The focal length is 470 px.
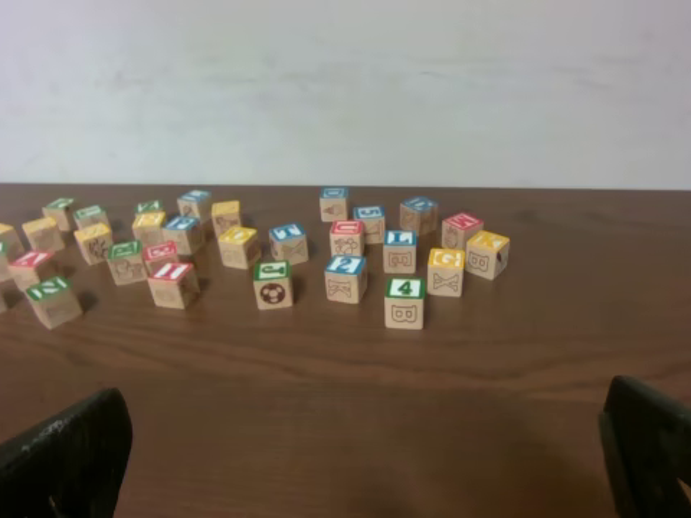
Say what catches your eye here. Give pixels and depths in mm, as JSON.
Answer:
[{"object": "white wall", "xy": [362, 87], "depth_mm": 566}]

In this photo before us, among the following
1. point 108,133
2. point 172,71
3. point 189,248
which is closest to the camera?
point 189,248

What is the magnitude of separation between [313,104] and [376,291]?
0.286 meters

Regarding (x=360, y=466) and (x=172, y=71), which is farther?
(x=172, y=71)

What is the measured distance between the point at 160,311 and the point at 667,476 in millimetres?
402

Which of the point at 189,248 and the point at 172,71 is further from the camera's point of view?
the point at 172,71

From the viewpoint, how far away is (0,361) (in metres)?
0.372

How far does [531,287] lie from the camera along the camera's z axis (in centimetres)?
41.2

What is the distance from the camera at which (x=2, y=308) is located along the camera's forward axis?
426 mm

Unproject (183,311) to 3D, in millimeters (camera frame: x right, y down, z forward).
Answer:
(-142, 46, 414)

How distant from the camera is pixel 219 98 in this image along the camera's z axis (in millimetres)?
602

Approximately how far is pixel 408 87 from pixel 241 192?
25.7 cm

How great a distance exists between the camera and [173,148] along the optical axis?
0.650 meters

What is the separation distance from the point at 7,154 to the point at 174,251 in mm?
451

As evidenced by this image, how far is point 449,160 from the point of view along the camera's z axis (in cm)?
59.5

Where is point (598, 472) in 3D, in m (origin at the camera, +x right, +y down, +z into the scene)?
(0.143, 0.121, 0.259)

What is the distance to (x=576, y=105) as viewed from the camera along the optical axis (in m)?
0.536

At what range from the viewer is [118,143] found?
65.9 centimetres
